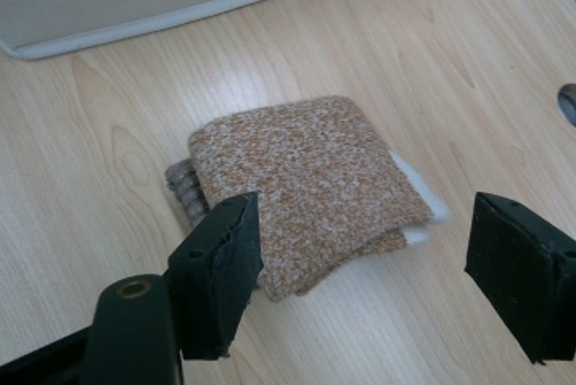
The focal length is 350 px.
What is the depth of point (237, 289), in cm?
8.1
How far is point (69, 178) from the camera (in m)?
0.216
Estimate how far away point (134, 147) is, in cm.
22.9
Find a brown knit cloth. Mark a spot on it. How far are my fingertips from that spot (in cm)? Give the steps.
Where the fingertips would meet: pixel (363, 219), depth ≈ 11.2 cm
Brown knit cloth: pixel (301, 150), depth ≈ 18.3 cm
Ahead = object depth − fingertip depth = 18.3 − 11.2 = 7.1 cm
Right of the fingertips ≈ -2.6 cm
Down from the fingertips ≈ -3.1 cm
Total distance = √(ahead² + right² + down²) = √(7.1² + (-2.6)² + (-3.1)²) = 8.2 cm
